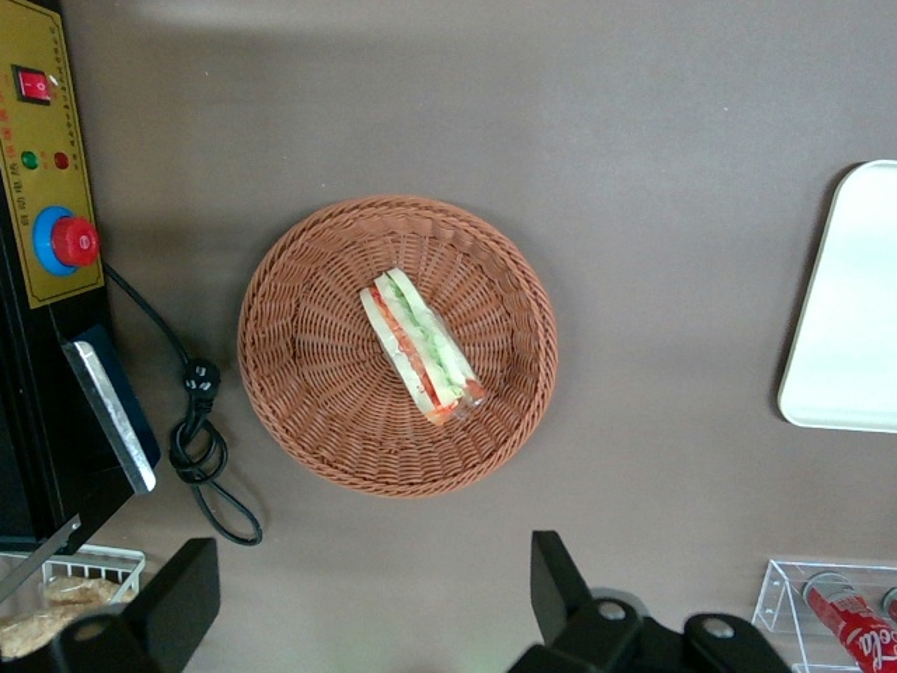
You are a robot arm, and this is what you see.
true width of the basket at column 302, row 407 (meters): 0.293
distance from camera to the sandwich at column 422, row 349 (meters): 0.452
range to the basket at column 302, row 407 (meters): 0.547
